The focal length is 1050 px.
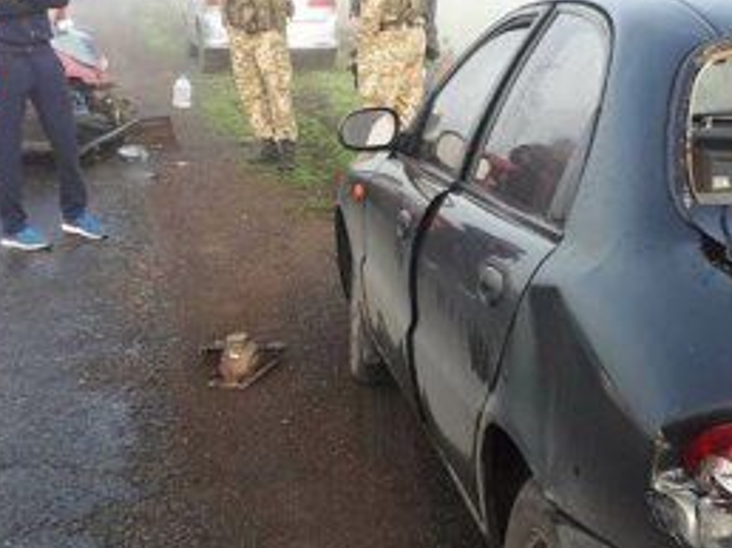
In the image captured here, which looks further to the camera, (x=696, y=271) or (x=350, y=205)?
(x=350, y=205)

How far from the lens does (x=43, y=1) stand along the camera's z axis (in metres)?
6.76

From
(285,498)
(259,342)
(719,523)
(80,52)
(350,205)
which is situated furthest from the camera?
(80,52)

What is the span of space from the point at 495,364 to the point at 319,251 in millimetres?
4474

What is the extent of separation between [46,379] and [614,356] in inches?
139

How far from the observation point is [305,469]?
12.8 feet

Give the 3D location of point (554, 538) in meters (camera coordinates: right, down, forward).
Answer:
(0.38, 0.53, 2.08)

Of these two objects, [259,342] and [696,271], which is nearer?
[696,271]

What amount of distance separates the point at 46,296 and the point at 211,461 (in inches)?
95.0

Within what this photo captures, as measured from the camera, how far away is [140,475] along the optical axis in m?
3.89

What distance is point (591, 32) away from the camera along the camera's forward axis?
2.62 metres

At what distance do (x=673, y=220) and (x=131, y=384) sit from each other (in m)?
3.29

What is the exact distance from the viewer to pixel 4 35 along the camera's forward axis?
6704 millimetres

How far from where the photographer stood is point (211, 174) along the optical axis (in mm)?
9281

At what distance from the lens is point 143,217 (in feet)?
25.7

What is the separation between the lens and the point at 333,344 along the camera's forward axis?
5.16 metres

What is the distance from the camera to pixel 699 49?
222 centimetres

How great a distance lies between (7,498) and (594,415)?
2.53 m

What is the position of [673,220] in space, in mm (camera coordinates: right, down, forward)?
(590, -103, 1967)

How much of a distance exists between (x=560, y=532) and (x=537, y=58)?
1.43 metres

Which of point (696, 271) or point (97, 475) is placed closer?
point (696, 271)

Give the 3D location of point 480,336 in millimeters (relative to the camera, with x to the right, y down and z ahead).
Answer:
(282, 152, 2527)

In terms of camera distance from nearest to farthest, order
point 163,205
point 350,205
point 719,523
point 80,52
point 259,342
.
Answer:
point 719,523, point 350,205, point 259,342, point 163,205, point 80,52
